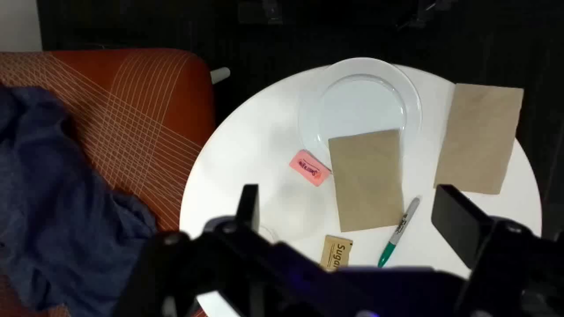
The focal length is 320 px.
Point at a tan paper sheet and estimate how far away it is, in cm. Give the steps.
Position in the image: (365, 180)
Edge pixels: (335, 185), (401, 176)
Span in the image = √((401 − 335)² + (185 − 176)²) = 67 px
Real span ≈ 10.4 cm
Distance = focal length × real span / span in the image = 320 × 10.4 / 67 = 49.7 cm
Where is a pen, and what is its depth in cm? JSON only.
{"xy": [398, 232], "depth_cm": 53.1}
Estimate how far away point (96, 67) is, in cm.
79.5
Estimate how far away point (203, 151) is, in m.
0.525
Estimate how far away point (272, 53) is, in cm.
122.6
